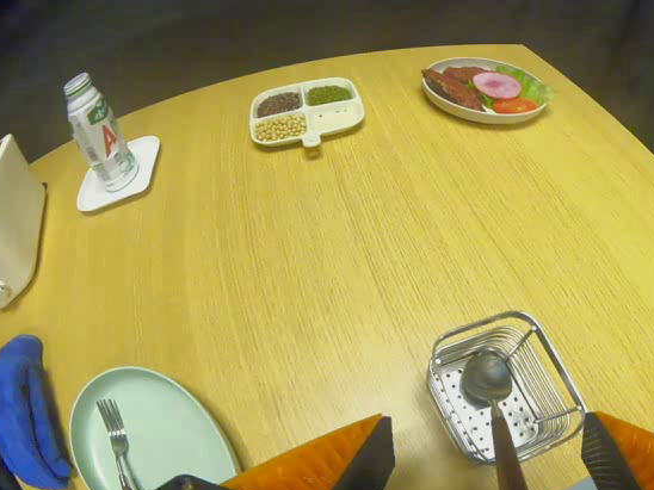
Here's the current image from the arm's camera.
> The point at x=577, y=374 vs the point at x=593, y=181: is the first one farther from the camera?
no
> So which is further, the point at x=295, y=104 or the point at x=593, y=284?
the point at x=295, y=104
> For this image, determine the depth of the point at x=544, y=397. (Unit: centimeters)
25.6 cm
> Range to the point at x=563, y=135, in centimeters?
48.6 cm
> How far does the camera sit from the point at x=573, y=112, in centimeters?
53.1 cm
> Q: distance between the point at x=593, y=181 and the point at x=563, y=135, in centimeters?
12.3 cm
